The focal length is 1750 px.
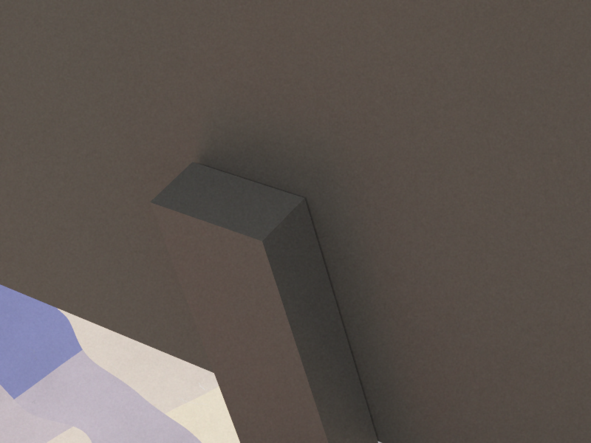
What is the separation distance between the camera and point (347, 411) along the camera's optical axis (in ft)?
2.259

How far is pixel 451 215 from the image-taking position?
58.4 centimetres

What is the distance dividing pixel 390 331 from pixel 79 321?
1.400 ft

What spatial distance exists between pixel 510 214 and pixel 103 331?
0.511m

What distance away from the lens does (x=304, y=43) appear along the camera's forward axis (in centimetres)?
57.3

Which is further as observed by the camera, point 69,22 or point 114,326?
point 114,326

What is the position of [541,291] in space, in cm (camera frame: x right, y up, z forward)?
(8.1, -2.3, 58.0)

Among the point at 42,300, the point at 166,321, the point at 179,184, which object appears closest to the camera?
the point at 179,184

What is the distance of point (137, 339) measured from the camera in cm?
79.4

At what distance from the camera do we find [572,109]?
0.513 metres

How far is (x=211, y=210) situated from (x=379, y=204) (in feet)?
0.220

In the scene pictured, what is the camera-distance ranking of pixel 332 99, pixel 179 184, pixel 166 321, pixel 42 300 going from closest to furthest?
pixel 332 99
pixel 179 184
pixel 166 321
pixel 42 300

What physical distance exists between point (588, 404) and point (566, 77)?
0.478 ft

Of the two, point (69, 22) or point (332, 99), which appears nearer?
point (332, 99)

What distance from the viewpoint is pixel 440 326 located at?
24.86 inches

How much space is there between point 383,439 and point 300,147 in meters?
0.154

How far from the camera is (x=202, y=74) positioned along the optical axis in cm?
62.3

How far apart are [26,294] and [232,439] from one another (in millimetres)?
164

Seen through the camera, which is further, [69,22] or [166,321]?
[166,321]

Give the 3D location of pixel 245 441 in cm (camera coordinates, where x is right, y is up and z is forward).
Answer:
(-2.1, -9.1, 72.9)

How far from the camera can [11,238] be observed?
0.809 metres

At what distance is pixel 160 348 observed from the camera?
786 millimetres

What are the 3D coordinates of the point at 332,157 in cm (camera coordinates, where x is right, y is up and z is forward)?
(1.3, 2.2, 60.6)
